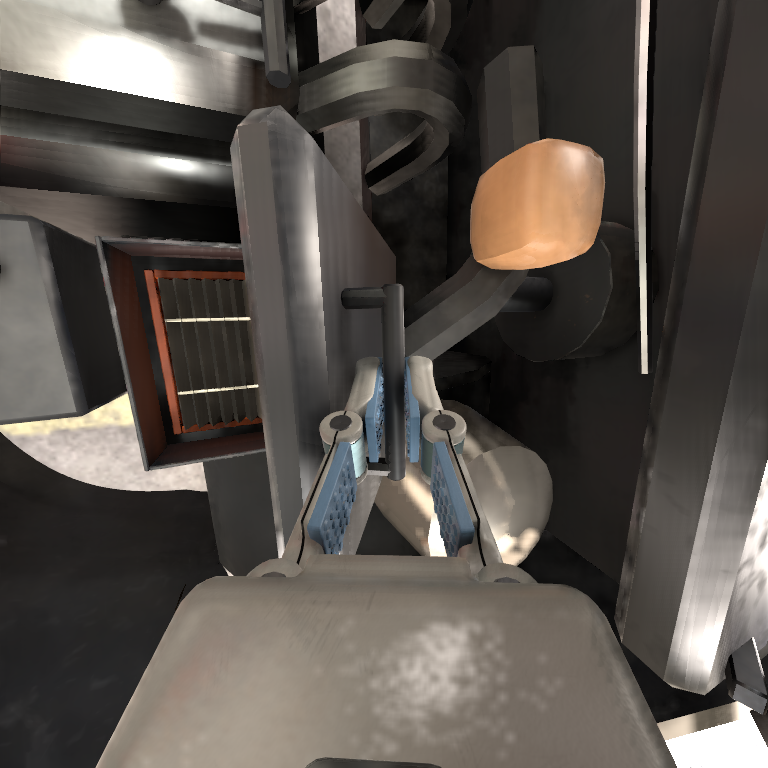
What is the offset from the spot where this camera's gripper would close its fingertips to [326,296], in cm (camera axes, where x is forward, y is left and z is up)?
(-2.4, 2.6, 3.8)

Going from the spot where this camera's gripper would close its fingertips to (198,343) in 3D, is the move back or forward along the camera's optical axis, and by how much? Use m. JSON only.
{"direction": "forward", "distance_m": 0.161}

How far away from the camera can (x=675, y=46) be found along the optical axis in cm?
34.1

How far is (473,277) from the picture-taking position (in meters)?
0.271

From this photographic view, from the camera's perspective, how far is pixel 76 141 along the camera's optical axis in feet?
0.873

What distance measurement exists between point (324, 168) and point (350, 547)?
16.5 centimetres

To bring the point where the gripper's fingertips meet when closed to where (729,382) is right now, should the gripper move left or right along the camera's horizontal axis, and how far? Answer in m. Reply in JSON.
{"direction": "right", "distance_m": 0.244}

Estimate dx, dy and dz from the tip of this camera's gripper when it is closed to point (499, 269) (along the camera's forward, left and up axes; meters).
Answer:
(0.133, -0.100, 0.108)

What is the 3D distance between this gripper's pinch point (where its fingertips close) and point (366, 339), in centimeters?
5.3

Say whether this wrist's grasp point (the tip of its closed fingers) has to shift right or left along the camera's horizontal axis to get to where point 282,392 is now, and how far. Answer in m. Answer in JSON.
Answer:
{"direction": "left", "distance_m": 0.042}

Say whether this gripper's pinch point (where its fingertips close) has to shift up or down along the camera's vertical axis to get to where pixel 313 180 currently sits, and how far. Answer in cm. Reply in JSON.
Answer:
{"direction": "up", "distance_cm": 7.4}

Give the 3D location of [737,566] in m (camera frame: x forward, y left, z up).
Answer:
(0.235, -0.278, -0.144)

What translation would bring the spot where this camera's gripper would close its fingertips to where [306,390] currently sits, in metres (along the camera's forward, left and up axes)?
(-0.025, 0.033, 0.003)

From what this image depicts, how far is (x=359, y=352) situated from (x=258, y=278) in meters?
0.069

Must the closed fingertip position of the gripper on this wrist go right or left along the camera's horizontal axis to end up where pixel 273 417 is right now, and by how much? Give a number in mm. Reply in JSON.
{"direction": "left", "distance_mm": 46}

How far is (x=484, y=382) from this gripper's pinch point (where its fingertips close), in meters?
0.480

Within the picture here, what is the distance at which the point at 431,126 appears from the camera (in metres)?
0.323

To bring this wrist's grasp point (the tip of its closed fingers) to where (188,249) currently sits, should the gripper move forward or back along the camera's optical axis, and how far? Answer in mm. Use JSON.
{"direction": "forward", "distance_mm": 129}

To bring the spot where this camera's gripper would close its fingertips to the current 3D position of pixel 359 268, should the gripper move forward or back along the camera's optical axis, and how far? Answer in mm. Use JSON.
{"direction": "forward", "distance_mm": 23}

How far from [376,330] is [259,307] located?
0.109 m
